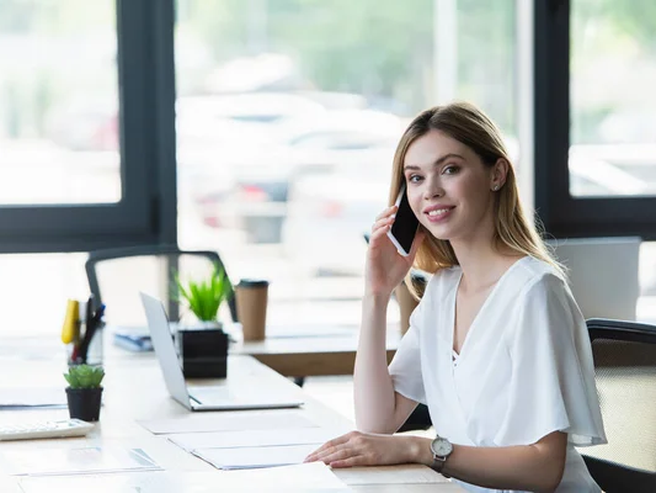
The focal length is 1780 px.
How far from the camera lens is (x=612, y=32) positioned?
7078 millimetres

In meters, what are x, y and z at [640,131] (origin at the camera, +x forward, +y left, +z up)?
(7.18, -1.26, 0.46)

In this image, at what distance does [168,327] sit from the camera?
3615mm

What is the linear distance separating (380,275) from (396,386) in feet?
0.74

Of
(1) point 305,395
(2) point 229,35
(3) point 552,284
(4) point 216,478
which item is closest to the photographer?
(4) point 216,478

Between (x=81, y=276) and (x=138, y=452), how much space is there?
384 cm

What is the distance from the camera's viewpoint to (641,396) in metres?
3.49

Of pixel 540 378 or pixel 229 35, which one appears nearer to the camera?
pixel 540 378

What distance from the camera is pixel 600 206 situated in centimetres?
712

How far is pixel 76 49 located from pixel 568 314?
156 inches

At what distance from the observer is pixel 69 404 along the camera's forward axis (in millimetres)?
3369

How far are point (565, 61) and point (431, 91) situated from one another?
54 cm

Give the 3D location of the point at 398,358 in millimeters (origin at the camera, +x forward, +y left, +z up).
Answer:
(3527, -139, -221)

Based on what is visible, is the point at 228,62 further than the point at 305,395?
Yes

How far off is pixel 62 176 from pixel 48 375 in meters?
2.60

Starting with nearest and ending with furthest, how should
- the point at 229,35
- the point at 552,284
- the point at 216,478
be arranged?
the point at 216,478
the point at 552,284
the point at 229,35

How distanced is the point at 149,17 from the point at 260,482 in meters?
4.31

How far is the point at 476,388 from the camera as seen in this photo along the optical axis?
3.15 metres

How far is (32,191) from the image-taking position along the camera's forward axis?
6715mm

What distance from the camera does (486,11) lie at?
276 inches

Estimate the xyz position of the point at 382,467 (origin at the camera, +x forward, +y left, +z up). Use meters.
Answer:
(2.84, -0.09, -0.35)

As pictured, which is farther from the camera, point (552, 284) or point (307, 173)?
point (307, 173)

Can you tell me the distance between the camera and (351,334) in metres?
5.34
